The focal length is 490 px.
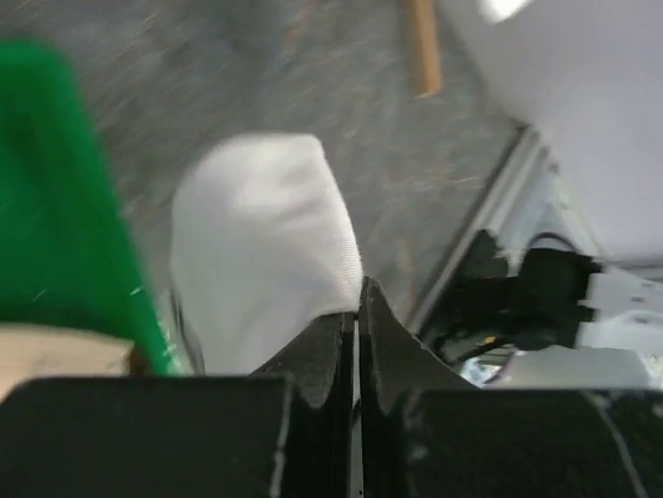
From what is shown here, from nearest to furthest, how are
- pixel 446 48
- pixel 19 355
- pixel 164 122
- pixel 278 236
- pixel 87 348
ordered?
pixel 278 236 < pixel 19 355 < pixel 87 348 < pixel 164 122 < pixel 446 48

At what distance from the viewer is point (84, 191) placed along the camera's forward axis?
280 mm

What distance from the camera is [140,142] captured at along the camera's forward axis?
355 millimetres

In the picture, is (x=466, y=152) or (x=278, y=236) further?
(x=466, y=152)

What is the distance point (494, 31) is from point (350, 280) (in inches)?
23.66

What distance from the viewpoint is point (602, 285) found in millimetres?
411

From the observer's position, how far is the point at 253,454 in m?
0.033

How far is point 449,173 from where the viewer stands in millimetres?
560

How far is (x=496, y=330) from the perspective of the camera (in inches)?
18.54

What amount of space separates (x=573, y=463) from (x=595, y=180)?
0.761 meters

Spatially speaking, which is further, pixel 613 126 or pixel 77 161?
pixel 613 126

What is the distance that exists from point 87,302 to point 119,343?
3.9 cm

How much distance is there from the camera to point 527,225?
646 millimetres

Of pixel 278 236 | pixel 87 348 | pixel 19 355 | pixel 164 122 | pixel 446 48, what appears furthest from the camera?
pixel 446 48

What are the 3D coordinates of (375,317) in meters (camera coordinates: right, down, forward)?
(0.010, 0.015, 0.108)

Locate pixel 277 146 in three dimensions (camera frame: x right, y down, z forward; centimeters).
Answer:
(-1.5, -2.9, 13.9)

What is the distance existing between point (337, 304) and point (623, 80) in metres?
0.615

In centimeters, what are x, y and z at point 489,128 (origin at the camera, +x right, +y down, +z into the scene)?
(20.5, -15.6, 61.8)

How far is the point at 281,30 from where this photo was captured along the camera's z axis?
0.438 m

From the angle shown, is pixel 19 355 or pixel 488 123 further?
pixel 488 123

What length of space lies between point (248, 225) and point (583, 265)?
0.377 meters

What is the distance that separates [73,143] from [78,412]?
27.7cm

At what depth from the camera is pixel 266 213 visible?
0.443 ft
